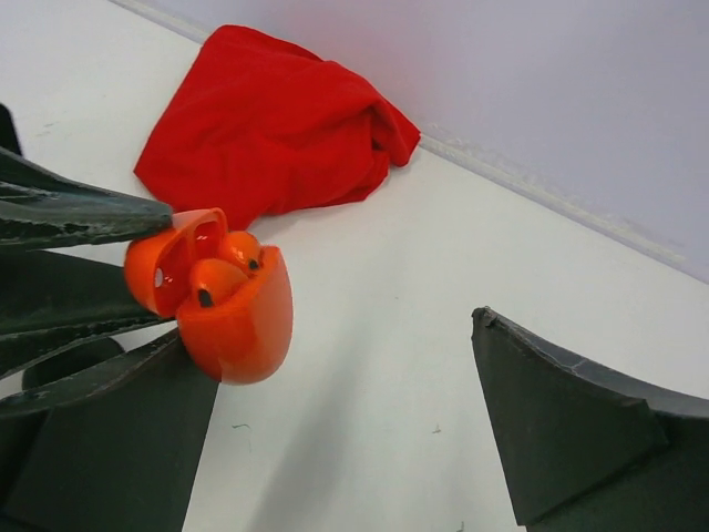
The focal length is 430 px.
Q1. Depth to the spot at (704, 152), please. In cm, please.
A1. 43.2 cm from the camera.

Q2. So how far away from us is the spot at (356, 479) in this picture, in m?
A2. It's about 0.246 m away.

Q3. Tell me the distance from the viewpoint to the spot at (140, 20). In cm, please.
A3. Its depth is about 52.5 cm.

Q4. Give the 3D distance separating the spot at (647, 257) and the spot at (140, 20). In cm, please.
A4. Around 67.9 cm, point to point.

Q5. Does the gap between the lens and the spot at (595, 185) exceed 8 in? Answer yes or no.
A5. yes

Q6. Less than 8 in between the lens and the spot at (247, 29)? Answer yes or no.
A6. no

